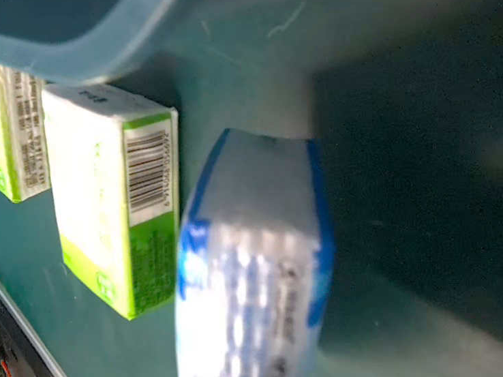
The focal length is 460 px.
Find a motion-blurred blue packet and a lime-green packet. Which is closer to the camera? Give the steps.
Motion-blurred blue packet: pixel (253, 236), depth ≈ 6.5 cm
Lime-green packet: pixel (112, 134), depth ≈ 14.4 cm
Comparison: 6.5 < 14.4
Closer: motion-blurred blue packet
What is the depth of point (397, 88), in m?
0.102
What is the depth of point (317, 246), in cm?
6.5
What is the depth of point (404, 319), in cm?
11.5
